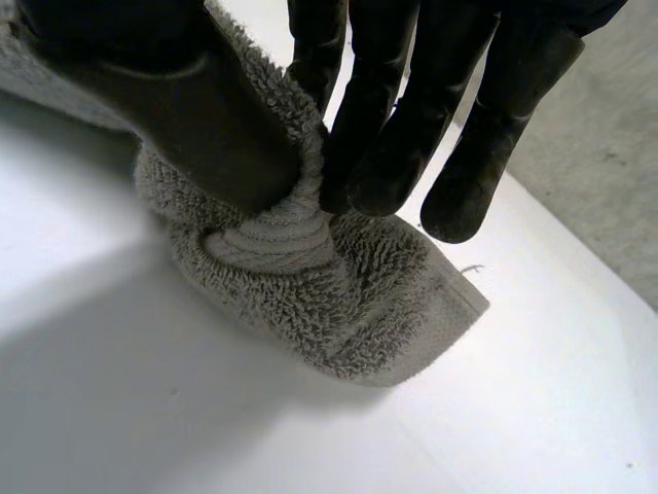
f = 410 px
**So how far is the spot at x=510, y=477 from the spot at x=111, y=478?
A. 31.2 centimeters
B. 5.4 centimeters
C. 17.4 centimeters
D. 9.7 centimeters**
C

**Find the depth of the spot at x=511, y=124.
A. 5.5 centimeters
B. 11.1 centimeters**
B

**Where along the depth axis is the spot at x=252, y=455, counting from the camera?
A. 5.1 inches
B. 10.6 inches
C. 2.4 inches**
A

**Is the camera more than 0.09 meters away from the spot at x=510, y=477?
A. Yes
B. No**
A

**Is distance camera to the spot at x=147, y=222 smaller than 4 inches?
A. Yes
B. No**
B

